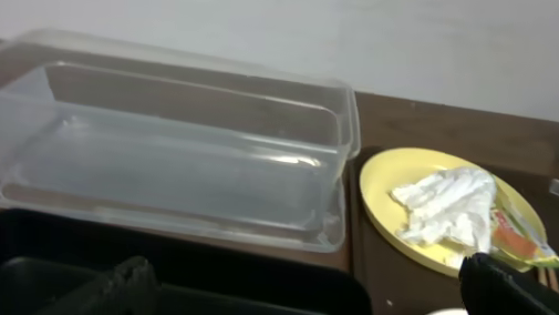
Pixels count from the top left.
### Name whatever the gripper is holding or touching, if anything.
Nothing that can be seen

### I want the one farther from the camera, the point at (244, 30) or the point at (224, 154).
the point at (244, 30)

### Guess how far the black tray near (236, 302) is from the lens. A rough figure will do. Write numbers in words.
twenty-six centimetres

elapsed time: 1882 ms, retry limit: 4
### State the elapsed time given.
1882 ms

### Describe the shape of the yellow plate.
The yellow plate is round with a raised rim.

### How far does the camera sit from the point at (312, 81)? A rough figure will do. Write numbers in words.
thirty-seven centimetres

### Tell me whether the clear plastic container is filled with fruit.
No, it's empty.

